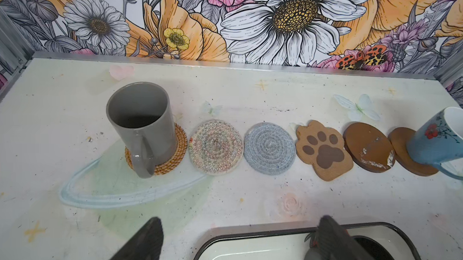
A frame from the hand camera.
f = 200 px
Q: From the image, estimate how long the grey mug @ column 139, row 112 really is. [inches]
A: 5.1in
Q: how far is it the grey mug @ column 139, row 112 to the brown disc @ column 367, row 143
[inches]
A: 18.0in
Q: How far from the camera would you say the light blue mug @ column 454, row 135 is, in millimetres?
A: 342mm
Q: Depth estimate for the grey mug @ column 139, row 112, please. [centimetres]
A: 32.5cm
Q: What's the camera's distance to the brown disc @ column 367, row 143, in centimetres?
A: 43.2cm
